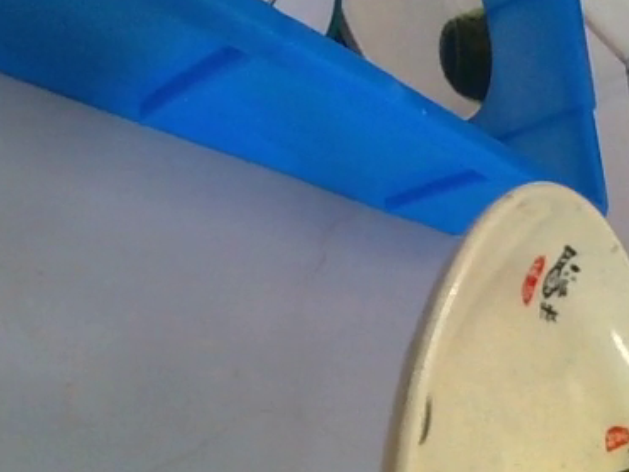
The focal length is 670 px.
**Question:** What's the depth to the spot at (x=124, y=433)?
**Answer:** 24.3 centimeters.

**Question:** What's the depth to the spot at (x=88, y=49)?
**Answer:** 22.8 centimeters.

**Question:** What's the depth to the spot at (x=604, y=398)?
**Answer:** 17.9 centimeters.

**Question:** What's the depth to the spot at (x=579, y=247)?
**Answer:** 15.9 centimeters.

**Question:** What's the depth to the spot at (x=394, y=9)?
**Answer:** 40.7 centimeters.

